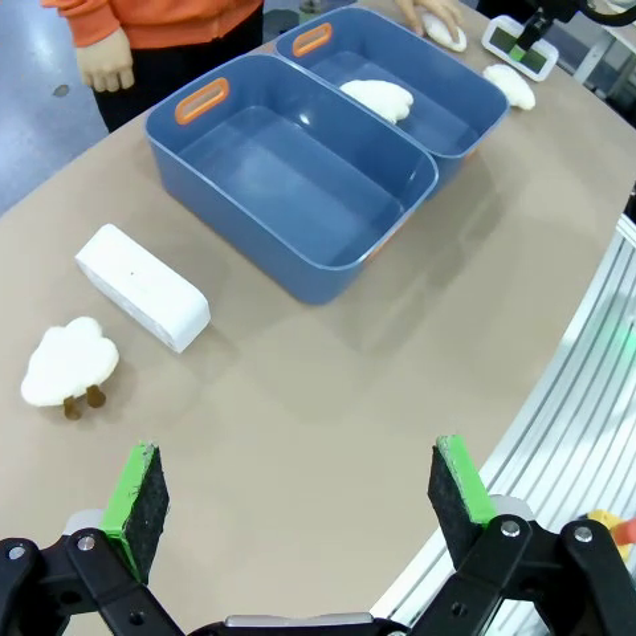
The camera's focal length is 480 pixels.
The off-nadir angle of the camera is 24 degrees.
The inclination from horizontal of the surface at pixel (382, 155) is 85 degrees.
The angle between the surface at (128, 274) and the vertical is 88 degrees.
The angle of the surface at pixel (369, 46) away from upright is 3 degrees.
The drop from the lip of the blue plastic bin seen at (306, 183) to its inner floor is 86 mm.
